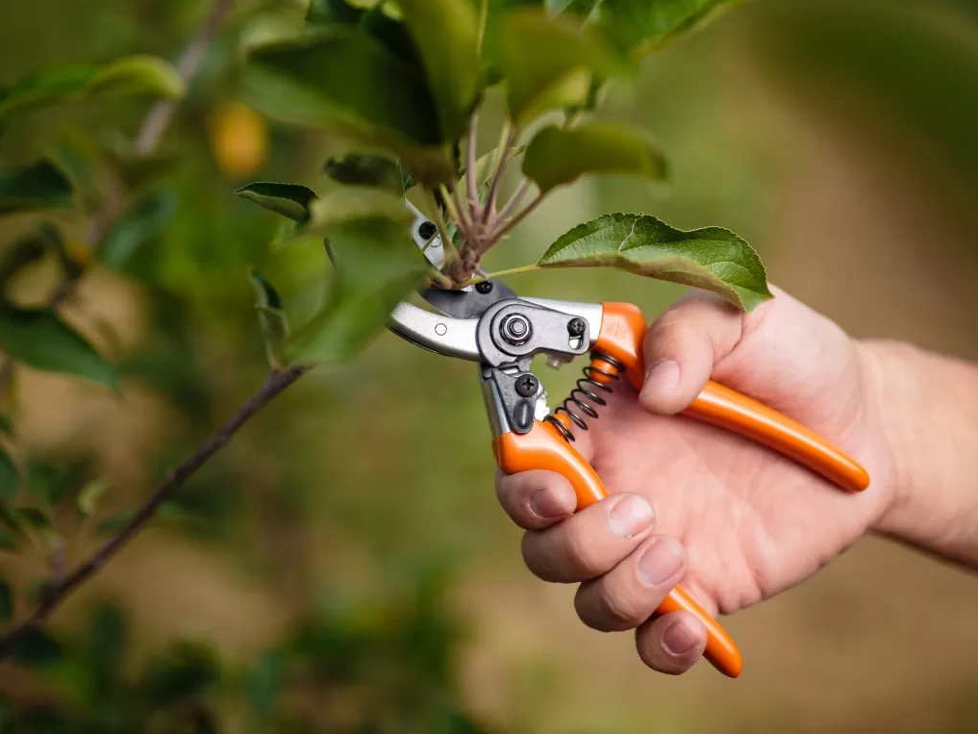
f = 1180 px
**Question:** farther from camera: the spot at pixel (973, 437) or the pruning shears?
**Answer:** the spot at pixel (973, 437)

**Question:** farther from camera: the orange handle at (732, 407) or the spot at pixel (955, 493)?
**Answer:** the spot at pixel (955, 493)

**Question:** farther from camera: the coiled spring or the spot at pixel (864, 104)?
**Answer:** the coiled spring

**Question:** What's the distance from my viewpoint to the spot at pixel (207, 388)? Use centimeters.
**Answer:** about 64.6 centimeters

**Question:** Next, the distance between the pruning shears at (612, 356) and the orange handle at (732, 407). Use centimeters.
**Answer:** about 4.9 centimeters

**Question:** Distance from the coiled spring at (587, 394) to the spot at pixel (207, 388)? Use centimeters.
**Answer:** about 29.8 centimeters

